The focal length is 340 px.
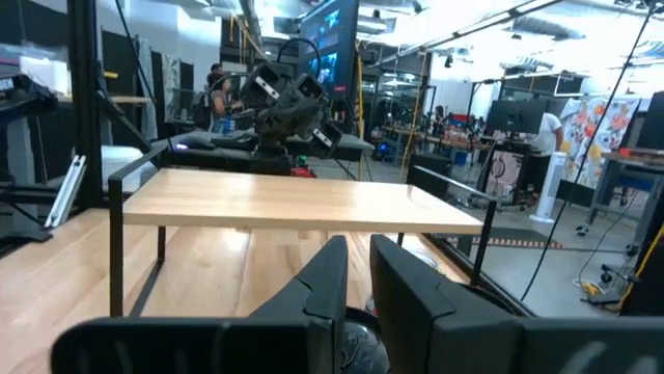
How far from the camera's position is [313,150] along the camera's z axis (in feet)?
2.00

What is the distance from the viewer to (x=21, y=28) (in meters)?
2.14

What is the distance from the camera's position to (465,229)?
0.39m

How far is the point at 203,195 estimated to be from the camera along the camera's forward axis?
379 mm

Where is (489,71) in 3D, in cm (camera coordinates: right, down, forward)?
(214.5, -157.3, 449.7)

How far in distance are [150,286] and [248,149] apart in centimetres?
77.5

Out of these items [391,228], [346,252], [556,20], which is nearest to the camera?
[346,252]

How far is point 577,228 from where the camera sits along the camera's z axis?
12.226 feet

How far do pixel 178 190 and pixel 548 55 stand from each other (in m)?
5.31

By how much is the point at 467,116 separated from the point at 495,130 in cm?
49.2

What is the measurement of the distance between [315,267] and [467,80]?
16.629 ft

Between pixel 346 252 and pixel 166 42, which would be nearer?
pixel 346 252

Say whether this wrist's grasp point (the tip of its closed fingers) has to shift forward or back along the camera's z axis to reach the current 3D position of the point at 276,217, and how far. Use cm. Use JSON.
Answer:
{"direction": "forward", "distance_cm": 23.1}

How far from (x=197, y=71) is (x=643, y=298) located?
182.37 inches

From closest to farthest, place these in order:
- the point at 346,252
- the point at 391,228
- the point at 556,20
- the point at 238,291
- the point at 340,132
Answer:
the point at 346,252, the point at 391,228, the point at 238,291, the point at 340,132, the point at 556,20

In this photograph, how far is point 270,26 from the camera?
417.7cm

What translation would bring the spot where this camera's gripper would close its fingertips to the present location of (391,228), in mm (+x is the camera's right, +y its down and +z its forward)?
(58, 26, 264)

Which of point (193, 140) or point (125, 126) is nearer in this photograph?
point (125, 126)

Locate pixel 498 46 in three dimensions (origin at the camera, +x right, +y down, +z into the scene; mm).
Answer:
(2219, -1865, 4388)

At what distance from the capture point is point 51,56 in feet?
6.01

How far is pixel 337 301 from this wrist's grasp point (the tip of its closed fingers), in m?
0.04

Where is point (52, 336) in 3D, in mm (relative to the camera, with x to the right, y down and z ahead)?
(-283, 151, 340)

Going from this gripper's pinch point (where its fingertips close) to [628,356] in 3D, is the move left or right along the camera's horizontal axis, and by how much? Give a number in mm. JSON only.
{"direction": "right", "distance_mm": 21}

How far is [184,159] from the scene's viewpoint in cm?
109.3

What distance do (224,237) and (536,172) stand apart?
436.1 centimetres

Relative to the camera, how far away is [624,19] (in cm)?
398.5

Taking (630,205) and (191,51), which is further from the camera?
(191,51)
